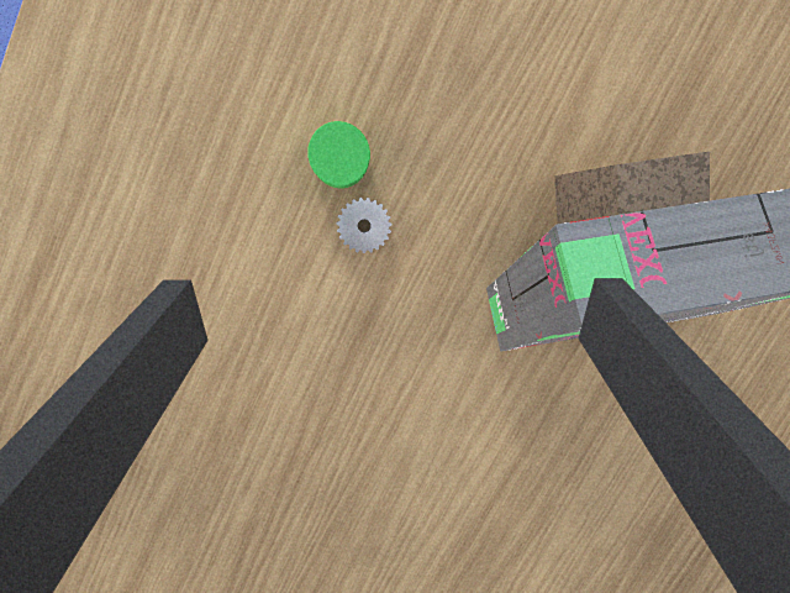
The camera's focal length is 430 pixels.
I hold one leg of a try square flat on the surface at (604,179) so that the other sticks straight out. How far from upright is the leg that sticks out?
roughly 90°
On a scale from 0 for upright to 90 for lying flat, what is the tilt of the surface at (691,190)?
roughly 90°
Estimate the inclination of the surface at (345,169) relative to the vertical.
roughly 90°
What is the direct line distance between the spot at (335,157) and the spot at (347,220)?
roughly 1.3 inches
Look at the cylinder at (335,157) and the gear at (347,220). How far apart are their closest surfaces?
roughly 0.3 inches
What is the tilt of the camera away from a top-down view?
roughly 13°
